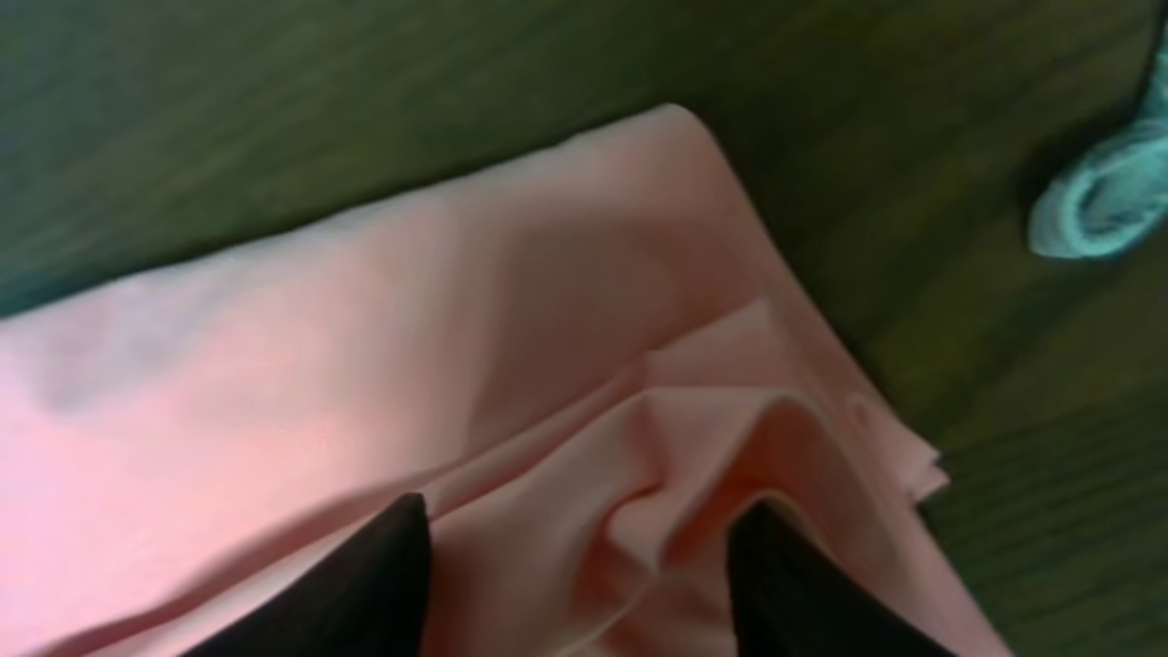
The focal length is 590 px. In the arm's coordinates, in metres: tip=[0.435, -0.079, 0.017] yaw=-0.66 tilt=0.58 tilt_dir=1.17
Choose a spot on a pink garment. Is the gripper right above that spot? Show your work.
Pink garment: pixel (533, 345)
Spot straight below the gripper: (577, 543)
Offset right in the image ≈ -0.014 m
Offset up in the image ≈ 0.034 m
Image right, in the arm's axes = (cos(yaw), sin(yaw)) = (cos(-0.66), sin(-0.66)) = (0.790, -0.613)
Image up, in the arm's axes = (-sin(yaw), cos(yaw)) = (0.613, 0.790)
Move = offset right × image right + offset up × image up = -0.014 × (0.790, -0.613) + 0.034 × (0.613, 0.790) = (0.010, 0.035) m
Goal = tip + move = (0.435, -0.079) + (0.010, 0.035) = (0.445, -0.044) m
Length of the move = √(0.010² + 0.035²) = 0.036 m
Lined up (within 0.02 m)? 0.036 ≥ 0.02, so no
